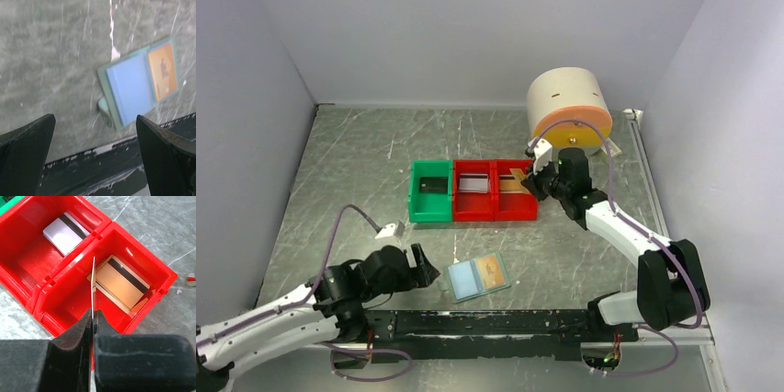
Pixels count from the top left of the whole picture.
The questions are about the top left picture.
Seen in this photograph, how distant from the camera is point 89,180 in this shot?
24.0 cm

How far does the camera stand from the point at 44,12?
173 mm

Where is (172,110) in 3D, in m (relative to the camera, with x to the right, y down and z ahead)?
(0.148, 0.026, 0.313)

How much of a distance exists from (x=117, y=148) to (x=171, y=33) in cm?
21.7

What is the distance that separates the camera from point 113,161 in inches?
10.15

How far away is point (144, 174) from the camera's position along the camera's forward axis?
0.959ft

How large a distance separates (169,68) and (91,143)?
0.182 m

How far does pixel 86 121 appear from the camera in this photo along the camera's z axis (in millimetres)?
222

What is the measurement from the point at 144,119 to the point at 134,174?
0.192 metres

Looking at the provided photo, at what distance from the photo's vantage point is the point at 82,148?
0.226 meters

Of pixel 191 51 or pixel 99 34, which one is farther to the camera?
pixel 191 51

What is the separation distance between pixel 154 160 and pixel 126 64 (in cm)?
15.4

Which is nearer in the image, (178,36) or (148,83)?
(148,83)

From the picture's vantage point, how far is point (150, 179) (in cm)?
11.0

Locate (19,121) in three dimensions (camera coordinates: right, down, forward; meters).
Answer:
(-0.088, 0.027, 0.180)

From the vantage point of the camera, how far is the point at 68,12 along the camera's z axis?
185mm

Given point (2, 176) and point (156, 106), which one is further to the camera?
point (156, 106)
